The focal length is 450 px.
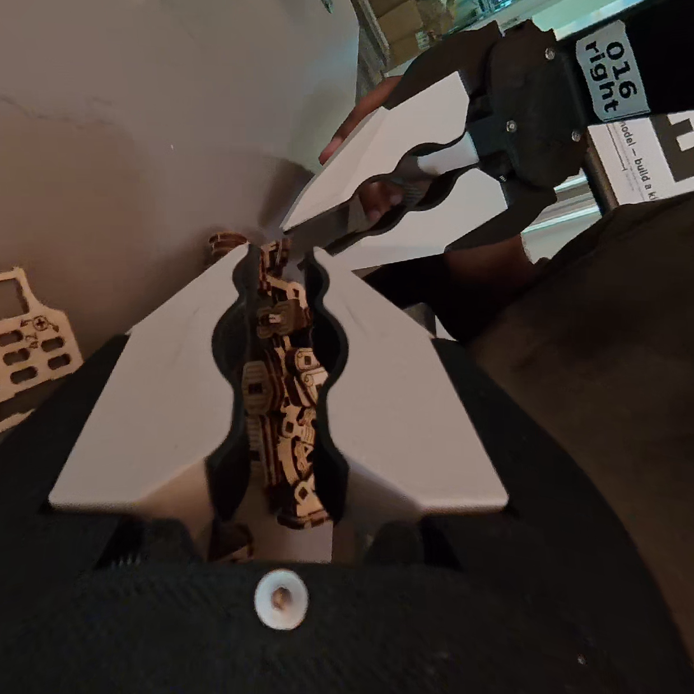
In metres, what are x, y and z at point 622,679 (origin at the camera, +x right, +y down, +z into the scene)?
(0.028, 0.034, 0.057)

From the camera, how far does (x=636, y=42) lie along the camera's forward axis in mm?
181

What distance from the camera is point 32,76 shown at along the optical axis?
10.8 cm

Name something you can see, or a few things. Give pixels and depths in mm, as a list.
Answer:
- model (281, 382): 159 mm

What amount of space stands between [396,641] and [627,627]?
0.028m

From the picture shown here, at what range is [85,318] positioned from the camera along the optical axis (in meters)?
0.114

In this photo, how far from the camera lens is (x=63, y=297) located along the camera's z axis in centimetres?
10.9

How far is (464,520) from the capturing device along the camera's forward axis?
0.225ft

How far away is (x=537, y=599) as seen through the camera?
6.2 cm

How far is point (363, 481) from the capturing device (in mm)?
72

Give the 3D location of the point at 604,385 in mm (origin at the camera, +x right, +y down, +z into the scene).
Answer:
(126, 15, 254)

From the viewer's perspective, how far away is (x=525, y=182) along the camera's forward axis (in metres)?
0.214
